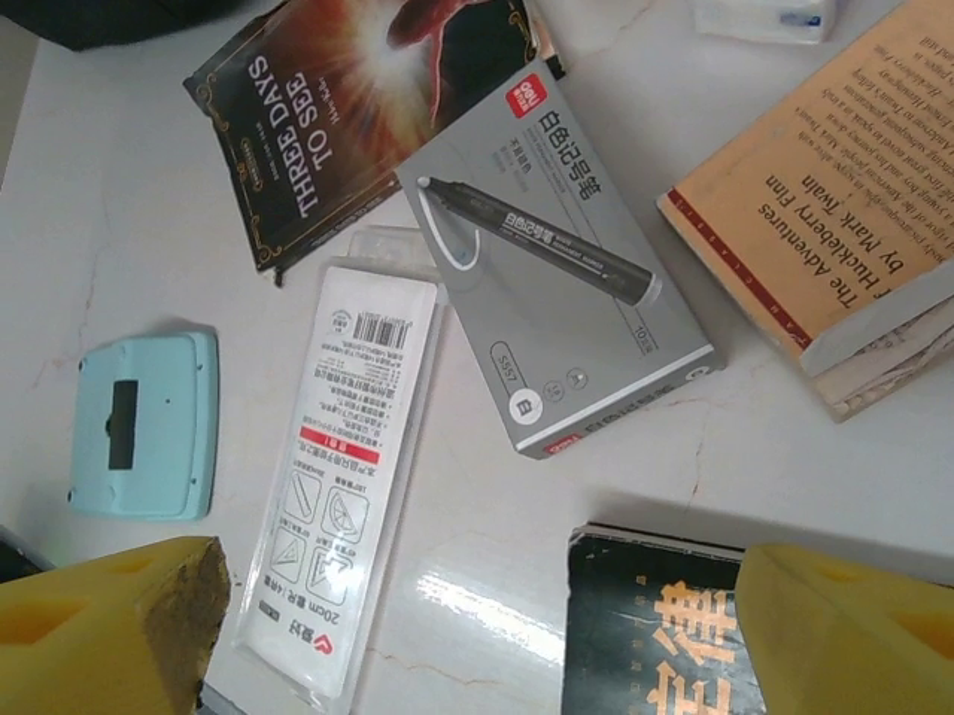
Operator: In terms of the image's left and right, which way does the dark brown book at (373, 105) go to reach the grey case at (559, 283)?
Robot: Right
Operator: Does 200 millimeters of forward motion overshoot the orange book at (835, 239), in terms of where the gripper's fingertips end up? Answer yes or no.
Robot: Yes
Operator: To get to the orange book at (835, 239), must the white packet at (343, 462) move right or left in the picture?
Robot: Right
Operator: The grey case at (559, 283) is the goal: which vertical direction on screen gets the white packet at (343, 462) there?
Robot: Up
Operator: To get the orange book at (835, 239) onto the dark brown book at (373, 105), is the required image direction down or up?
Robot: Up
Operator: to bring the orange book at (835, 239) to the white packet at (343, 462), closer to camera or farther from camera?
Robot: Farther
